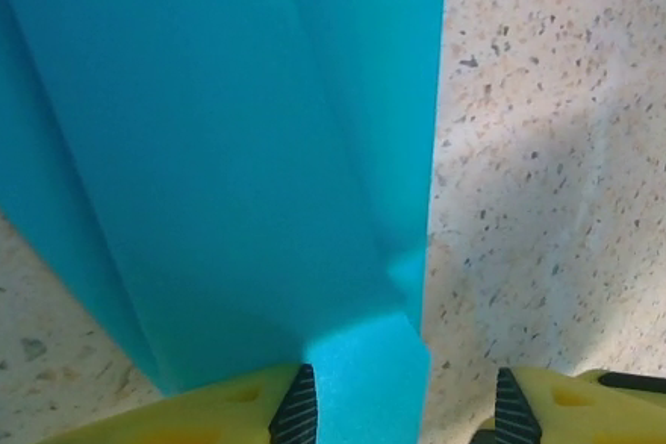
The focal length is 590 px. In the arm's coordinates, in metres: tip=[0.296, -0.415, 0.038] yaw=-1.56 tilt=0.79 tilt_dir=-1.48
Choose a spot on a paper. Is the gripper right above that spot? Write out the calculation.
Paper: at (217, 115)
Where the gripper would land: (349, 349)
Error right in the image ≈ -0.017 m
Error up in the image ≈ 0.045 m
Image right, in the arm's axes = (cos(yaw), sin(yaw)) = (cos(-1.56), sin(-1.56)) = (0.011, -1.000)
Image up, in the arm's axes = (-sin(yaw), cos(yaw)) = (1.000, 0.011)
Move = error right × image right + error up × image up = -0.017 × (0.011, -1.000) + 0.045 × (1.000, 0.011) = (0.045, 0.017) m
Goal = tip + move = (0.296, -0.415) + (0.045, 0.017) = (0.341, -0.398) m
Length of the move = √(0.045² + 0.017²) = 0.048 m
Lined up (within 0.02 m)? 0.048 ≥ 0.02, so no
